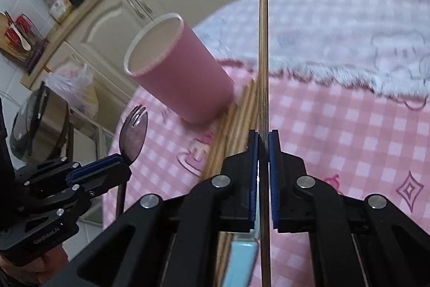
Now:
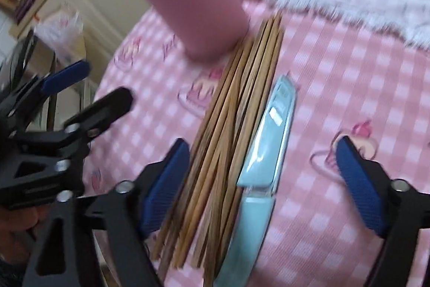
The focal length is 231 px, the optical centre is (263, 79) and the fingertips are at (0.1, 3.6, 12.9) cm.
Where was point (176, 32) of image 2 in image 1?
[168, 106]
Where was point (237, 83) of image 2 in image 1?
[223, 148]
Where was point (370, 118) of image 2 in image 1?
[338, 173]
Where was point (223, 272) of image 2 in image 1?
out of view
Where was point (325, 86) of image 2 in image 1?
[298, 147]
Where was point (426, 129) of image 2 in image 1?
[393, 178]
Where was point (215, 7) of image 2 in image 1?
[197, 84]
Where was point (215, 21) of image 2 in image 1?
[199, 95]
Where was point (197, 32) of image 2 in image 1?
[186, 104]
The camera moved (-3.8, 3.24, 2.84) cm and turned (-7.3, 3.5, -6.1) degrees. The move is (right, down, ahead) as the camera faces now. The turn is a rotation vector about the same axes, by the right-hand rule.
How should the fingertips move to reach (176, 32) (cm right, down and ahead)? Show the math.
In image 1: (168, 106)
Lens distortion: too large to triangulate
Depth by eye ≈ 20.7 cm
Right of the camera ≈ -8.3 cm
Down from the camera ≈ -4.5 cm
Offset = (right, down, depth) - fingertips = (-8.3, -4.5, 20.7) - (0.1, 3.6, 12.9) = (-8.4, -8.1, 7.8) cm
Between the fingers? no
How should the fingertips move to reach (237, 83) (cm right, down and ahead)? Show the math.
In image 1: (223, 148)
Lens distortion: small
Corrected for the turn = (223, 148) rotated by (7.3, -3.5, 6.1) degrees = (204, 112)
Disparity in x = 204 - 237 = -33 px
Pixels from centre = 204 - 263 = -59 px
Depth = (focal length × move right - pixels from centre × move ahead) / disparity = (231 × (-3.8) - (-59) × 2.84) / (-33) = (-877.8 - (-167.56)) / (-33) = -710.24 / (-33) = 21.5 cm
Right of the camera = (x - centre x) × depth / focal length = (237 - 263) × 21.5 / 231 = -2.4 cm
Down from the camera = (y - centre y) × depth / focal length = (83 - 79) × 21.5 / 231 = 0.4 cm
Offset = (right, down, depth) - fingertips = (-2.4, 0.4, 21.5) - (0.1, 3.6, 12.9) = (-2.5, -3.2, 8.6) cm
Between the fingers? no
